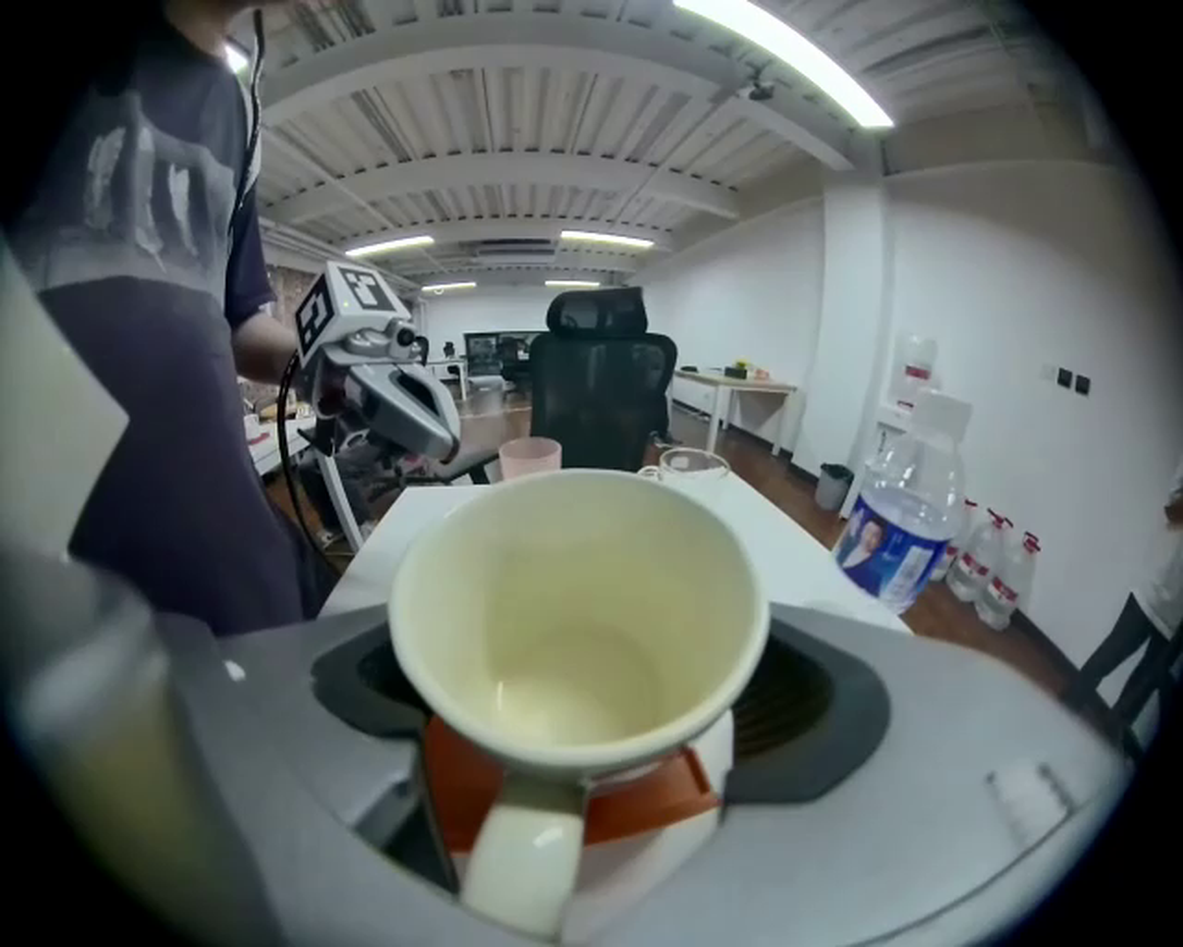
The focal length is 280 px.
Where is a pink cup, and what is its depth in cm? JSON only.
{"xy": [520, 461], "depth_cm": 31.7}
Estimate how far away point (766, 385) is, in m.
2.23
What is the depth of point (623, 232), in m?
3.42
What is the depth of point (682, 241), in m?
3.25
